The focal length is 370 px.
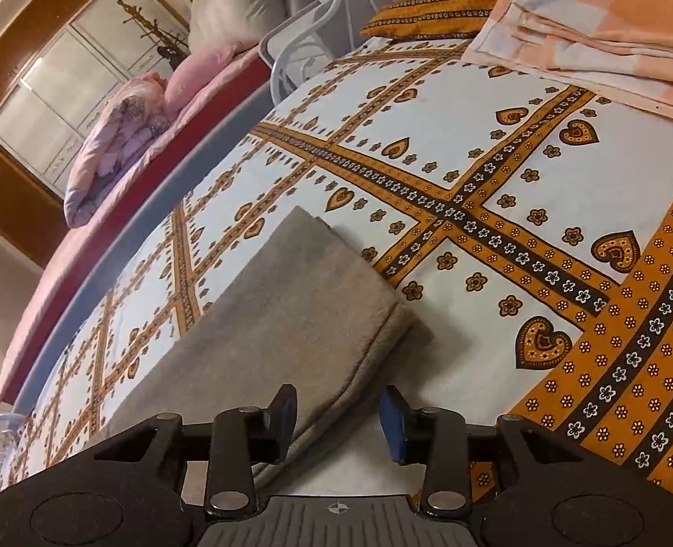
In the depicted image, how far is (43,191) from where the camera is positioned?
9.485 ft

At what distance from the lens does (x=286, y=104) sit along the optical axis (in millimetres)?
576

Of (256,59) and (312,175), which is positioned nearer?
(312,175)

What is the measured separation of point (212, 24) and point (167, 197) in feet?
2.958

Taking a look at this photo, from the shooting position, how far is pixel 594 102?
7.53 inches

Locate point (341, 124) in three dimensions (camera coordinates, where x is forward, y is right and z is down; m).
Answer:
(0.373, 0.005, -0.159)

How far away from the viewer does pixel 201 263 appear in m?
0.371

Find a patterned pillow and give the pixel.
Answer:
[437, 7]

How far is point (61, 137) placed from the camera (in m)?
2.752

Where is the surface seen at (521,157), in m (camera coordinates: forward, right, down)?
(0.201, 0.114, -0.074)

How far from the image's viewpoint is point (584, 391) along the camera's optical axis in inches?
4.45

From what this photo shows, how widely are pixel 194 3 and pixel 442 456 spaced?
2244 millimetres

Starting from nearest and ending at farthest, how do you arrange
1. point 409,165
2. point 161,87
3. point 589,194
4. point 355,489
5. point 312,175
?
point 355,489, point 589,194, point 409,165, point 312,175, point 161,87

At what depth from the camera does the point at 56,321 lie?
1074 millimetres

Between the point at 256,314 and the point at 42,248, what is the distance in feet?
14.931

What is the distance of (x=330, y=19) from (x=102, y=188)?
1016mm

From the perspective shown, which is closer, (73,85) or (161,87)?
(161,87)

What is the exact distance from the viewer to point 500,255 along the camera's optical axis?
17.4 centimetres
